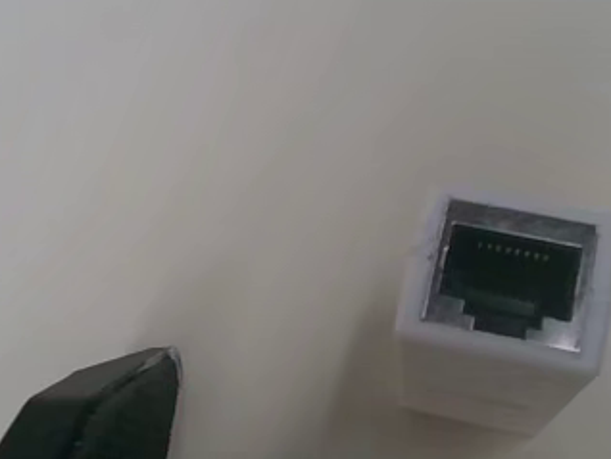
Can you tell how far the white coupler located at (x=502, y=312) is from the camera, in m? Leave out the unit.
0.078
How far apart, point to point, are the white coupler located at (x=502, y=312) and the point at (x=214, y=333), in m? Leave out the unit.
0.046
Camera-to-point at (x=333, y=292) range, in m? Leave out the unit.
0.109
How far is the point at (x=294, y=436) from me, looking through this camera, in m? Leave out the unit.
0.101
